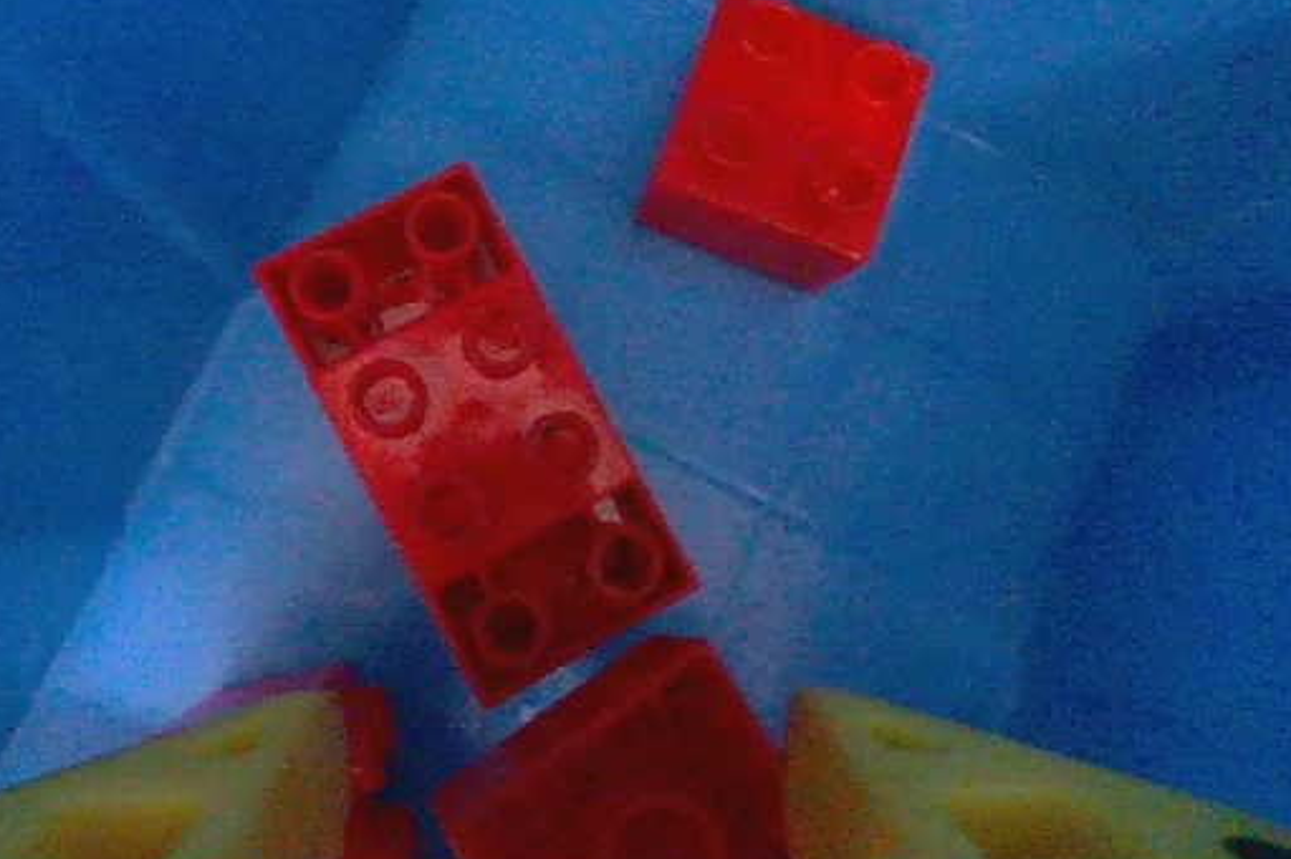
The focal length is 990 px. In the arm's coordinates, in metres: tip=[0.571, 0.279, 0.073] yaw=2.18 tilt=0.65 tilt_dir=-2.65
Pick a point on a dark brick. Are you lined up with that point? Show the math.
Dark brick: at (622, 832)
Where the gripper would land if it went straight down: (559, 731)
Offset right in the image ≈ 0.006 m
Offset up in the image ≈ -0.009 m
Image right, in the arm's axes = (cos(yaw), sin(yaw)) = (cos(2.18), sin(2.18)) = (-0.572, 0.820)
Image up, in the arm's axes = (-sin(yaw), cos(yaw)) = (-0.820, -0.572)
Move = offset right × image right + offset up × image up = 0.006 × (-0.572, 0.820) + (-0.009) × (-0.820, -0.572) = (0.004, 0.010) m
Target = tip + move = (0.571, 0.279) + (0.004, 0.010) = (0.575, 0.289) m
Distance to move = √(0.004² + 0.010²) = 0.011 m
Lined up (within 0.02 m)? 0.011 < 0.02, so yes
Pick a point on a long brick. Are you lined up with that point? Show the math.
Long brick: at (476, 428)
Where the gripper would land if it went straight down: (559, 731)
Offset right in the image ≈ -0.009 m
Offset up in the image ≈ 0.033 m
Image right, in the arm's axes = (cos(yaw), sin(yaw)) = (cos(2.18), sin(2.18)) = (-0.572, 0.820)
Image up, in the arm's axes = (-sin(yaw), cos(yaw)) = (-0.820, -0.572)
Move = offset right × image right + offset up × image up = -0.009 × (-0.572, 0.820) + 0.033 × (-0.820, -0.572) = (-0.022, -0.026) m
Target = tip + move = (0.571, 0.279) + (-0.022, -0.026) = (0.549, 0.253) m
Distance to move = √((-0.022)² + (-0.026)²) = 0.034 m
Lined up (within 0.02 m)? 0.034 ≥ 0.02, so no
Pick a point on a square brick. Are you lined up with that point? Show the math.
Square brick: at (786, 132)
Where the gripper would land if it went straight down: (559, 731)
Offset right in the image ≈ 0.033 m
Offset up in the image ≈ 0.074 m
Image right, in the arm's axes = (cos(yaw), sin(yaw)) = (cos(2.18), sin(2.18)) = (-0.572, 0.820)
Image up, in the arm's axes = (-sin(yaw), cos(yaw)) = (-0.820, -0.572)
Move = offset right × image right + offset up × image up = 0.033 × (-0.572, 0.820) + 0.074 × (-0.820, -0.572) = (-0.080, -0.015) m
Target = tip + move = (0.571, 0.279) + (-0.080, -0.015) = (0.491, 0.264) m
Distance to move = √((-0.080)² + (-0.015)²) = 0.081 m
Lined up (within 0.02 m)? 0.081 ≥ 0.02, so no
